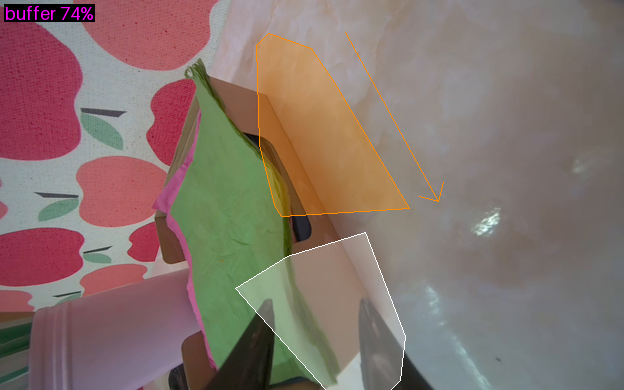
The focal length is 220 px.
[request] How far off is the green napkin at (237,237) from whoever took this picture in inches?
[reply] 6.4 inches
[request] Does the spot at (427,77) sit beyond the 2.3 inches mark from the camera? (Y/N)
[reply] Y
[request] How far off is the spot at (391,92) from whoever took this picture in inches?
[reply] 5.0 inches
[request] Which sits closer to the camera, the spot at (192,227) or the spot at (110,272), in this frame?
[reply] the spot at (192,227)
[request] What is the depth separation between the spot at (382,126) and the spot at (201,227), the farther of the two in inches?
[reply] 3.0 inches
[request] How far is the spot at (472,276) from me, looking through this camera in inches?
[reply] 4.2 inches
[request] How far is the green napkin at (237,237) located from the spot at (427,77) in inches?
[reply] 6.0 inches
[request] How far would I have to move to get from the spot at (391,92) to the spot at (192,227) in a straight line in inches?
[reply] 8.5 inches
